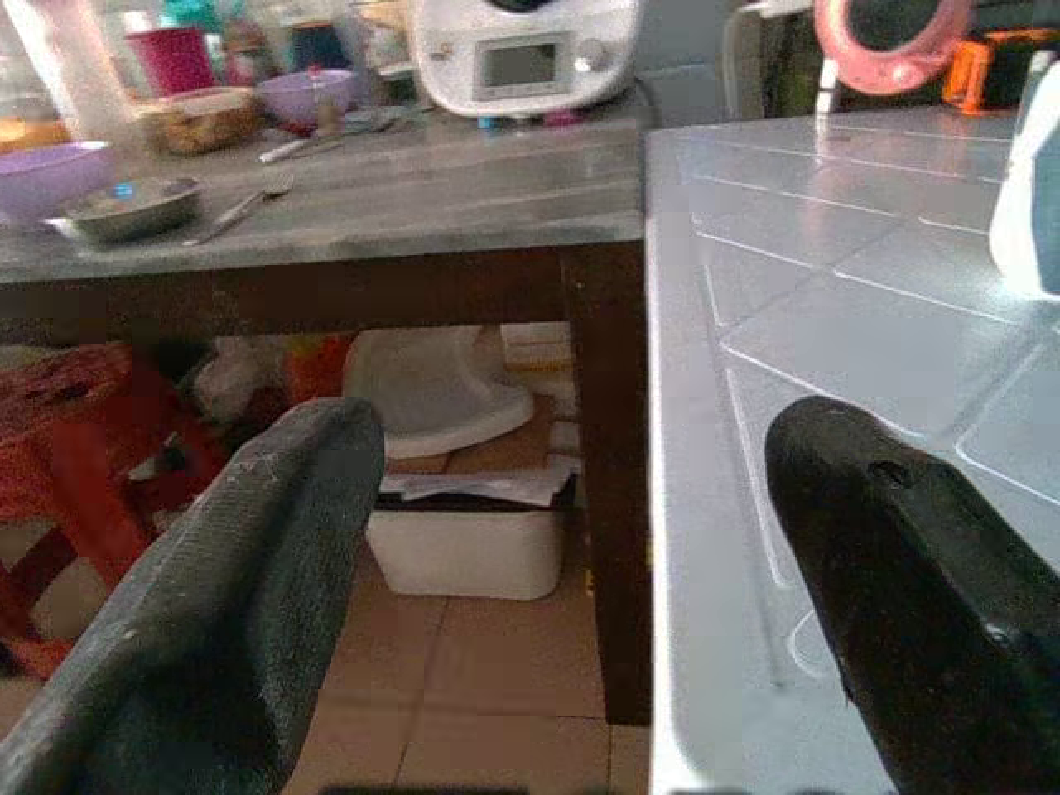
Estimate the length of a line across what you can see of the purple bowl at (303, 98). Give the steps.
Real size: about 12.1 cm
Edges: (264, 102), (354, 94)
Size in pixels = sqrt((354 - 264)^2 + (102 - 94)^2) = 90 px
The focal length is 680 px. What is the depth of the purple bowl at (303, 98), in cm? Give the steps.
Distance = focal length * real size / size in pixels = 680 * 12.1 / 90 = 91.4 cm
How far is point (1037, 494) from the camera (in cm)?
20.2
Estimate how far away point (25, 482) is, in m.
0.805
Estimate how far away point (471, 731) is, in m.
0.877
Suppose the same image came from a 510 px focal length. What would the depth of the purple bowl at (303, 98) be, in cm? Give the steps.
Distance = focal length * real size / size in pixels = 510 * 12.1 / 90 = 68.6 cm
